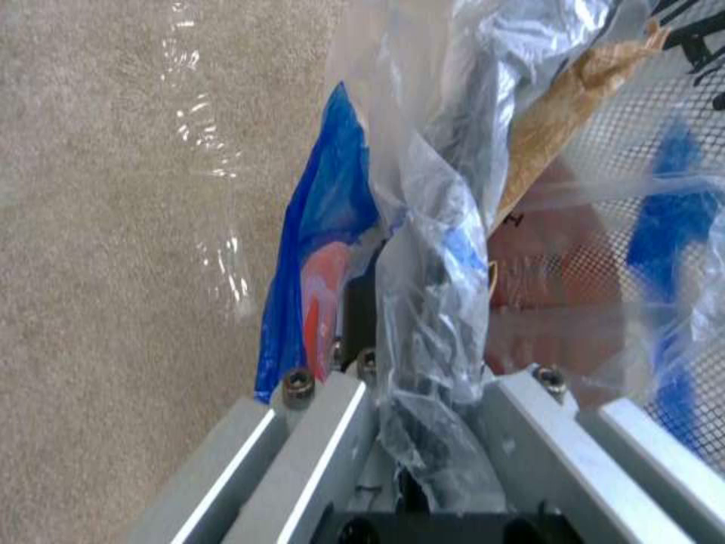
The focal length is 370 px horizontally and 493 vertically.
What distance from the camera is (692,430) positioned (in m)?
0.185

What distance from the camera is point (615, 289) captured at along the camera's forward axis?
0.686ft

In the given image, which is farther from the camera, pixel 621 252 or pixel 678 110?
pixel 621 252

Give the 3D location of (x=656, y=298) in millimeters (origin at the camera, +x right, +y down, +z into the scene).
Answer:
(159, 12, 197)

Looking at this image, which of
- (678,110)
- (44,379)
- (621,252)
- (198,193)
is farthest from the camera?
(198,193)

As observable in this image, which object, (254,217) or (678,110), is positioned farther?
(254,217)

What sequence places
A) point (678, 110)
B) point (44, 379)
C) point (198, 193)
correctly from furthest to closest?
point (198, 193)
point (44, 379)
point (678, 110)

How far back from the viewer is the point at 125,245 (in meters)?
0.332

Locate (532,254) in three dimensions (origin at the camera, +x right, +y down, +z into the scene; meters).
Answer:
(0.105, -0.007, 0.227)

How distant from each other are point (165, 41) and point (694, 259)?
0.445 m

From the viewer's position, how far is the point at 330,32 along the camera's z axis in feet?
1.496

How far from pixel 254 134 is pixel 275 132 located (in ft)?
0.075

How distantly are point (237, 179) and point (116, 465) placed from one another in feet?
0.725

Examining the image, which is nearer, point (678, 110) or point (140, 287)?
point (678, 110)

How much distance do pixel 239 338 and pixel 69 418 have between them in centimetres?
14.2

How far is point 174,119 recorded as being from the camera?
0.364m

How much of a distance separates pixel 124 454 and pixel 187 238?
0.151 m

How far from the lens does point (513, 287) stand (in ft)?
0.774

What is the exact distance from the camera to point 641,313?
20.2cm

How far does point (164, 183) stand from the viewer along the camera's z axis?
0.352 m

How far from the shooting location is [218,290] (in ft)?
1.180

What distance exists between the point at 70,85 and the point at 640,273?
0.454m

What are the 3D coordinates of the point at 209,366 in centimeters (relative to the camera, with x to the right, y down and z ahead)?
(-14.5, 6.8, 35.0)
